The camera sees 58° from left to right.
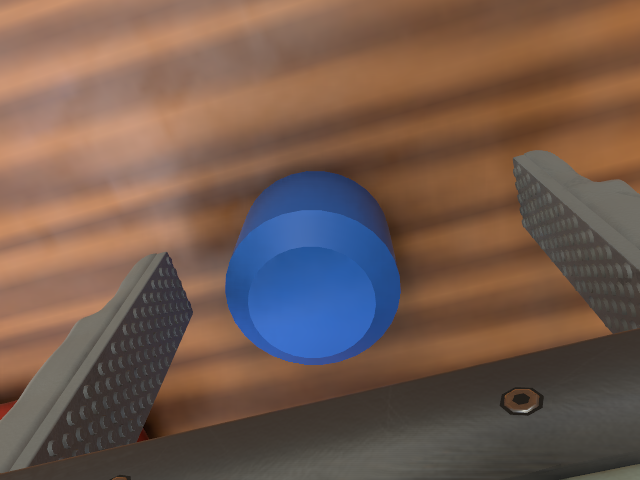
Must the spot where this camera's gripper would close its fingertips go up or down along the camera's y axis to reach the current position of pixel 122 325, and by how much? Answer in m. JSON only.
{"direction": "down", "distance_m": 0.022}

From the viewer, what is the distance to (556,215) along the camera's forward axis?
0.14 meters

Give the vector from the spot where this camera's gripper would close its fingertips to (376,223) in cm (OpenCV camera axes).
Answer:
(1.1, -0.5, 0.3)

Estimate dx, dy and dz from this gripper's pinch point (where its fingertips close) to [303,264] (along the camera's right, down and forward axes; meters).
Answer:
(-0.012, 0.008, -0.013)

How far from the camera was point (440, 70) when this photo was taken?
196 millimetres

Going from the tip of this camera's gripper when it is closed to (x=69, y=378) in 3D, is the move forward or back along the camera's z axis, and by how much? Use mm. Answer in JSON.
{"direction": "back", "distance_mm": 60}

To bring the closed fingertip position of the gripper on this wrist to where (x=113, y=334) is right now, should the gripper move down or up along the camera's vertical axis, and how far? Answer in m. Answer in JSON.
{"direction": "down", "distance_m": 0.023}

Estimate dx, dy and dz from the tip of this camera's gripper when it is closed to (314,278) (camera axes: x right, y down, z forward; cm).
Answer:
(-0.9, 1.2, -1.1)

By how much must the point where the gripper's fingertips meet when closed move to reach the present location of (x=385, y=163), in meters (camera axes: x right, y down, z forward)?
(0.016, -0.027, 0.024)

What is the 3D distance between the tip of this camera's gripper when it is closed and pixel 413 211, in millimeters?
43

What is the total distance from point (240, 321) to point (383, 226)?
5.7 centimetres

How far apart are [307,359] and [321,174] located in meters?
0.07

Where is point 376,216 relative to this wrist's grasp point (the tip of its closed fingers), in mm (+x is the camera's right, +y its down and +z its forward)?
(12, -8, 10)

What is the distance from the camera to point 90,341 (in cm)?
13.9

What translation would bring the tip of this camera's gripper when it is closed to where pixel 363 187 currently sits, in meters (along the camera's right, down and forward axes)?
(0.009, -0.019, 0.028)

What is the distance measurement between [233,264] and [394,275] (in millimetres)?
50

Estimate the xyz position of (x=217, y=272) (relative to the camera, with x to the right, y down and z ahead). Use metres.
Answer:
(-0.040, 0.013, 0.229)

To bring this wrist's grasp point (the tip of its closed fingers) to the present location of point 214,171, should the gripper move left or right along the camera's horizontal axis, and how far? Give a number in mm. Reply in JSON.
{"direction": "left", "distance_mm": 46}

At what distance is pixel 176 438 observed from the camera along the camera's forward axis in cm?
7.8

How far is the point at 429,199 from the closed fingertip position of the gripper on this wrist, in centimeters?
4.6
